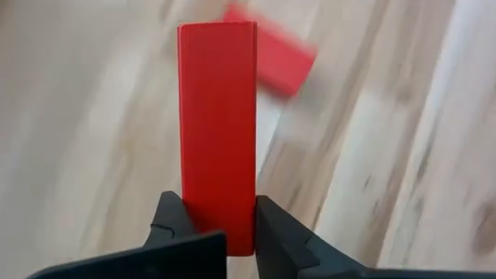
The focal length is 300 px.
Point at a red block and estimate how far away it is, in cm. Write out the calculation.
Pixel: (216, 44)
Endpoints: (180, 138), (255, 138)
Size in pixels = 255 − 180 = 75 px
Actual size ≈ 2.2 cm
Distance from the camera = focal length × actual size ÷ size in pixels = 300 × 2.2 ÷ 75 = 8.8 cm
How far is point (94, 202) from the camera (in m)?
0.171
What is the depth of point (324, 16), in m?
0.194
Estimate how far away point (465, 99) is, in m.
0.197
